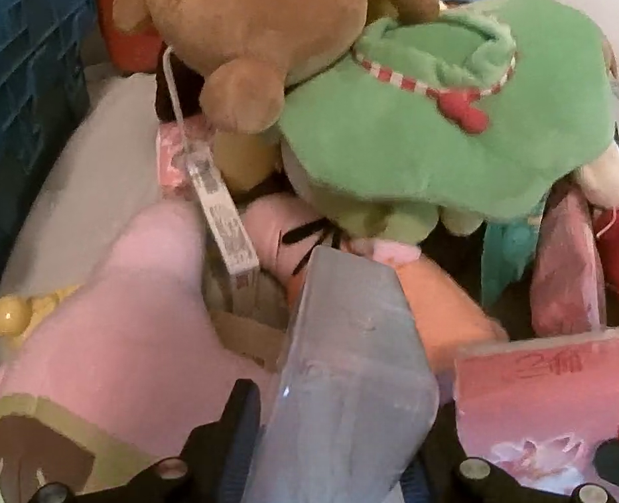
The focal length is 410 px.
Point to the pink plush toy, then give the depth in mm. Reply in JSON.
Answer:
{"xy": [135, 344], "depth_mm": 162}

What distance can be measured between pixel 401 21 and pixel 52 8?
33.5cm

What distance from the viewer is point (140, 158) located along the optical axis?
404 millimetres

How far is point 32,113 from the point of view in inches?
11.59

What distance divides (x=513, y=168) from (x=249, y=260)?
0.15 m

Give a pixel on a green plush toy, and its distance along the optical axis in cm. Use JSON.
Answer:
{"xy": [453, 131], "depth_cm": 18.4}

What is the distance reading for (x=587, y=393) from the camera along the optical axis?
11.8 centimetres

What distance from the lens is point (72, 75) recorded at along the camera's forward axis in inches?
14.49

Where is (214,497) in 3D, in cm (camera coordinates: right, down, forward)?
(-1.8, 4.6, 6.5)

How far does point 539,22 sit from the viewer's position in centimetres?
18.4

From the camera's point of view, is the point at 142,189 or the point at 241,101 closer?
the point at 241,101

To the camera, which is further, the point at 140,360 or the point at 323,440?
the point at 140,360

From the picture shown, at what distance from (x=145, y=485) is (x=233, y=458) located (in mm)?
20

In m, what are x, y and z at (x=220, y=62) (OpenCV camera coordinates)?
(-0.042, -0.089, 0.175)

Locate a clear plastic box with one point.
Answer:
(347, 397)

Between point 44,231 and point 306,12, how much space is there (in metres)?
0.33

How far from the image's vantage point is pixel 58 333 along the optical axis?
0.528ft

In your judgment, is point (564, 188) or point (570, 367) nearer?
point (570, 367)

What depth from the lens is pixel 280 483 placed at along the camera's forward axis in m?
0.08

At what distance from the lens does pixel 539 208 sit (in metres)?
0.23
